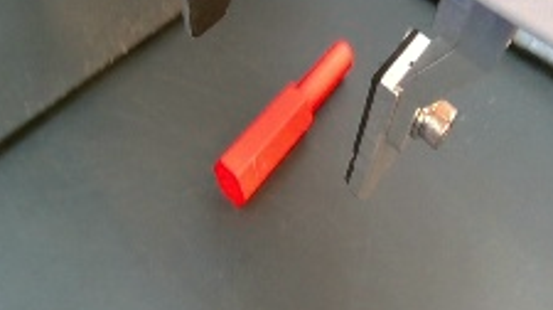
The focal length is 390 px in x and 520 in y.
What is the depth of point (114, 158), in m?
0.21
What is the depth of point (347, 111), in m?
0.23
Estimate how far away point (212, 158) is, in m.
0.21
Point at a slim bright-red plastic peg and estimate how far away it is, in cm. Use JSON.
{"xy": [278, 129], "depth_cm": 19.4}
